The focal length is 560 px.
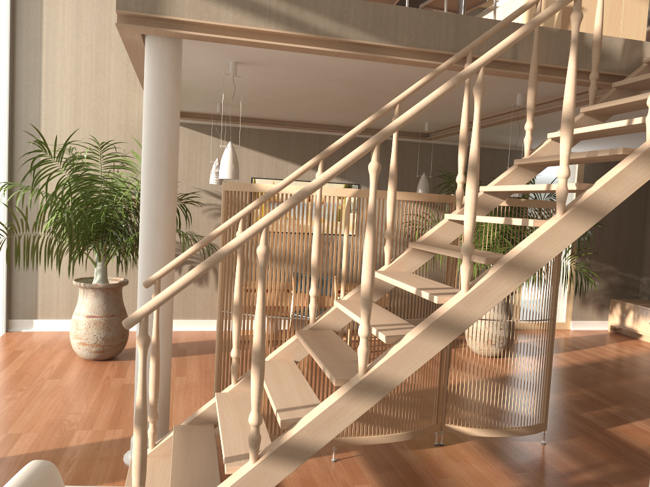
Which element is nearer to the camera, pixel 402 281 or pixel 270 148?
pixel 402 281

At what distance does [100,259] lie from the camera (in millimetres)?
5147

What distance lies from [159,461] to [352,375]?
1288 millimetres

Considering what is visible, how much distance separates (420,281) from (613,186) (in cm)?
96

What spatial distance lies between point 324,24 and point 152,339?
1953 millimetres

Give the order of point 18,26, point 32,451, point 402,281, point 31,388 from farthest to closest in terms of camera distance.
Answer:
point 18,26 → point 31,388 → point 32,451 → point 402,281

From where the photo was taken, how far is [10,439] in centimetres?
345

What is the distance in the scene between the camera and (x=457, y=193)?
3.28 meters

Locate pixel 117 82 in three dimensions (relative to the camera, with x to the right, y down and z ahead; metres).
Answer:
(-2.26, -1.75, 6.13)

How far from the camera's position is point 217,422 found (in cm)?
303

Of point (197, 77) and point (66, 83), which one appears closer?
point (197, 77)

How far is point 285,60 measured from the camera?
373cm

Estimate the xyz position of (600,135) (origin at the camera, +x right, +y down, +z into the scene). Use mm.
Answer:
(1526, -600, 3122)

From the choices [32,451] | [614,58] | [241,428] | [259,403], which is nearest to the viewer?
[259,403]

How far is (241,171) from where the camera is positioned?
652 cm

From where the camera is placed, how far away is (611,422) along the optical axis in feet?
14.1

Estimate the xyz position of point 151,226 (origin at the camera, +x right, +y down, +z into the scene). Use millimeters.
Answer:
(-964, -97, 3126)

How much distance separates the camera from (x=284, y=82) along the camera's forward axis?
14.5ft

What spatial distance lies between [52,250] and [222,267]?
7.76 feet

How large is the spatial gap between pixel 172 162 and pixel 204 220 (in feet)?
11.0

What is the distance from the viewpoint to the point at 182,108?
6.02 meters

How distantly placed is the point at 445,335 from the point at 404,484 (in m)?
1.31

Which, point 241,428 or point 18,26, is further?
point 18,26
